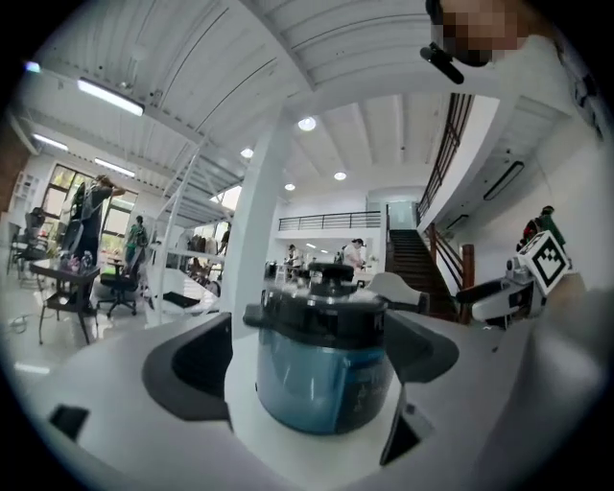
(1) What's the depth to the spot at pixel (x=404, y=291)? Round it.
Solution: Its depth is about 109 centimeters.
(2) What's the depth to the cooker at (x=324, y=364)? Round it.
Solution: Its depth is about 14 centimeters.
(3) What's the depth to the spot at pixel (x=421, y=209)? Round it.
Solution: Its depth is about 471 centimeters.
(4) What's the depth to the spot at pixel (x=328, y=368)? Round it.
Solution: Its depth is about 14 centimeters.
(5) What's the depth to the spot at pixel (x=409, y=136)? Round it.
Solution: Its depth is about 419 centimeters.
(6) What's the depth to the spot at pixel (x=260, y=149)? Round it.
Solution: Its depth is about 116 centimeters.
